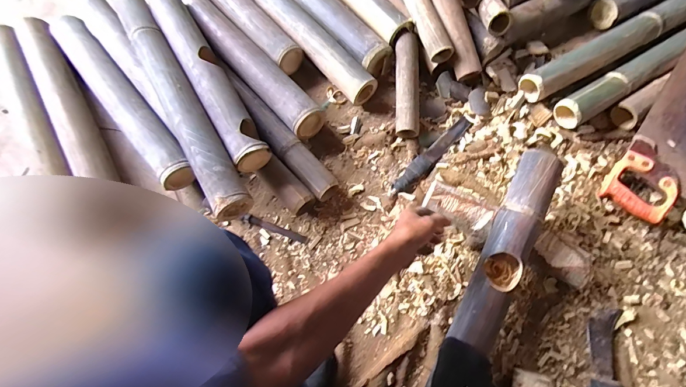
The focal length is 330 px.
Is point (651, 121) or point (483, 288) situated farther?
point (651, 121)

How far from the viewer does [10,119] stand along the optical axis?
0.872 meters

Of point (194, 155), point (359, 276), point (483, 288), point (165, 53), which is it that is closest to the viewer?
point (359, 276)

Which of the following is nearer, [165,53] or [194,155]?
[194,155]

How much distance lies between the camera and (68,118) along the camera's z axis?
75.7 cm

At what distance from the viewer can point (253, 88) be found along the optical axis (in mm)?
759

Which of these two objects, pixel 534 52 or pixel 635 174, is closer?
pixel 635 174

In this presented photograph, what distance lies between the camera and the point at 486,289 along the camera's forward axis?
56.5cm

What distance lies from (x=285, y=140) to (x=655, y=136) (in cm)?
75.9

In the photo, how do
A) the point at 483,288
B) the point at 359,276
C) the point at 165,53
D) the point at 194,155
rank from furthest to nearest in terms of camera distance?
the point at 165,53, the point at 194,155, the point at 483,288, the point at 359,276

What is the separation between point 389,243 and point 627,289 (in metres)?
0.516

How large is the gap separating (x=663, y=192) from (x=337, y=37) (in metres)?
0.753

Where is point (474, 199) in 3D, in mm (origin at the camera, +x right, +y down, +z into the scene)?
(260, 11, 649)

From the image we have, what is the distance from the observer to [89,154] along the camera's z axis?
78.2cm

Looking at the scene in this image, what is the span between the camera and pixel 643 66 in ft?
2.328

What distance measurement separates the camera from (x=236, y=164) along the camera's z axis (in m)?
0.650

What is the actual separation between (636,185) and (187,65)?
3.238ft

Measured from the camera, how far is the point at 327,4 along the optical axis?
0.780m

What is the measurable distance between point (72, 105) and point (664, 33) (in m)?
1.368

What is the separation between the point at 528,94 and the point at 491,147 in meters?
0.153

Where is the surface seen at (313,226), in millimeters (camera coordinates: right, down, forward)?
(-63, 72, 724)

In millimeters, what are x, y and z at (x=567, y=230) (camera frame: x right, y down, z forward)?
(461, 75, 673)

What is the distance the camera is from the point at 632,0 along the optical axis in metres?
0.765
